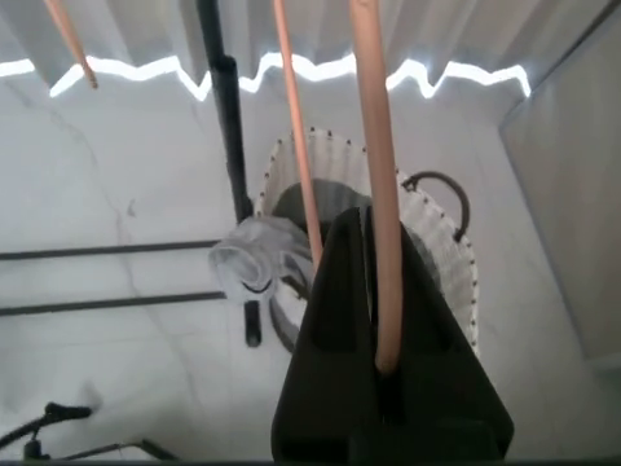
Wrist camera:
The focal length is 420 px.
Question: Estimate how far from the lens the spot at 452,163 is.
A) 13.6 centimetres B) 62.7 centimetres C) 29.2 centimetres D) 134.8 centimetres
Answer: D) 134.8 centimetres

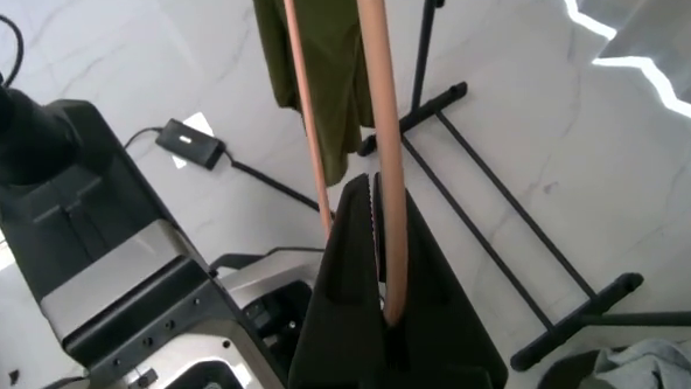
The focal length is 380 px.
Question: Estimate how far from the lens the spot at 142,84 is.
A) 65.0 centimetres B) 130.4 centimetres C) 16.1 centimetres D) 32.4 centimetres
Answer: B) 130.4 centimetres

